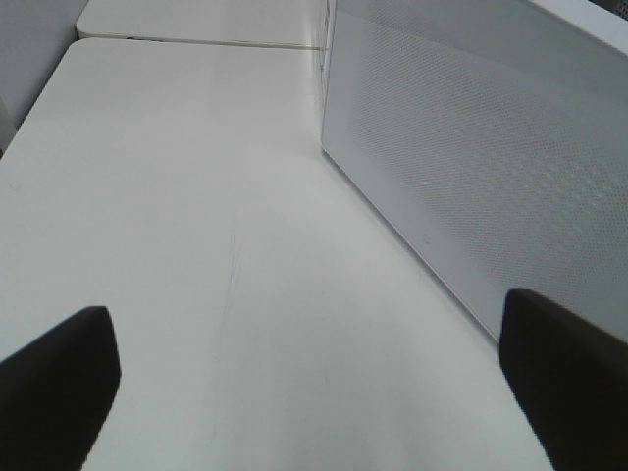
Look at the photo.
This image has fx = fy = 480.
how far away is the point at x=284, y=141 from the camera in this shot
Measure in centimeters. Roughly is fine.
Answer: 56 cm
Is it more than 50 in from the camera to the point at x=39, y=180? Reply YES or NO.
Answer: NO
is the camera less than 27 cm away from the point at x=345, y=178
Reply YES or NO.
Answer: NO
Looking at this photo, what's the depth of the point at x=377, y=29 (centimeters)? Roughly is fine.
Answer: 40 cm
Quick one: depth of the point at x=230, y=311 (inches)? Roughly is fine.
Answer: 16 in
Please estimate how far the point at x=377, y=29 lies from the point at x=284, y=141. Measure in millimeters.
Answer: 197 mm
